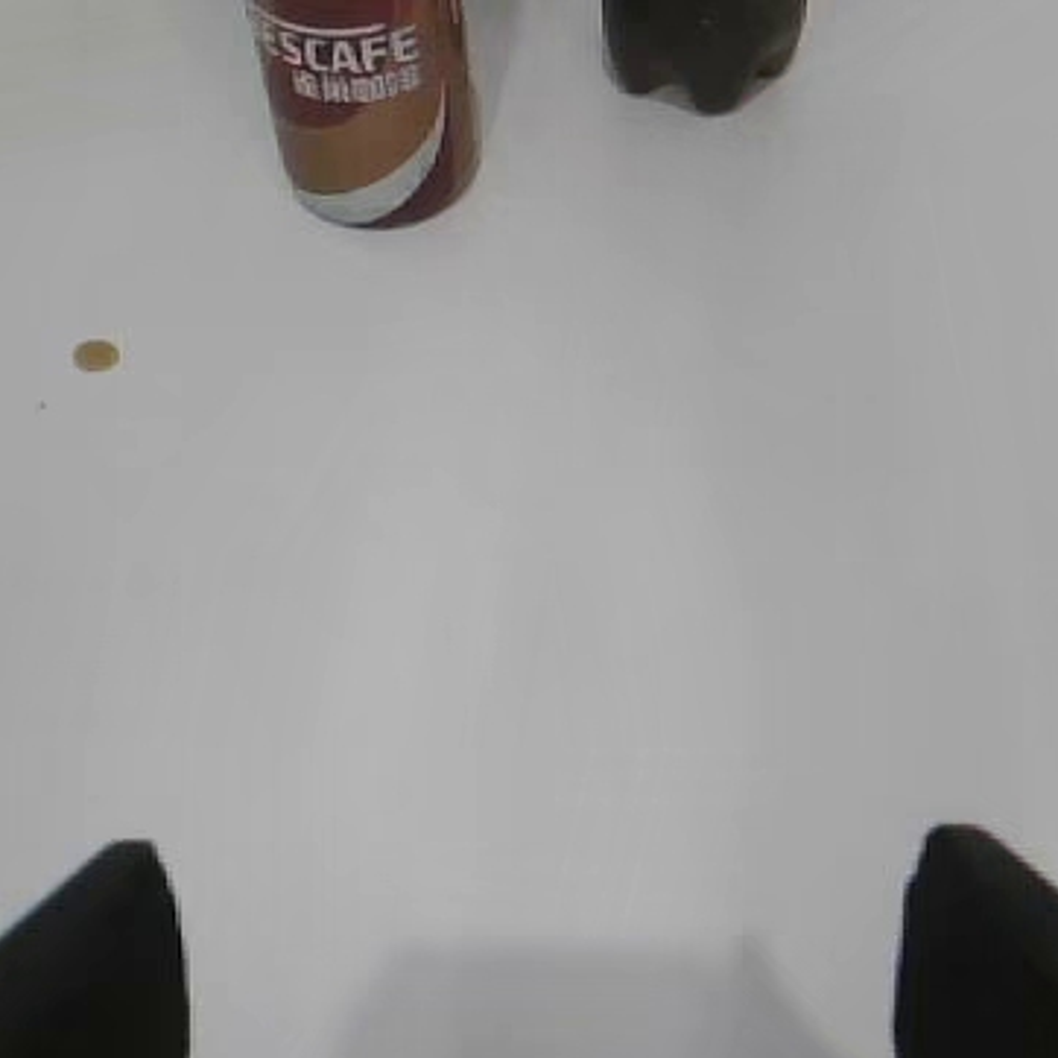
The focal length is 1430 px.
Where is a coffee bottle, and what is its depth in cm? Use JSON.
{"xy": [369, 74], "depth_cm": 34.5}
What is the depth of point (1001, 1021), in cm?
9.8
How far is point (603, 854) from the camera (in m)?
0.278
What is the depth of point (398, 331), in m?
0.363
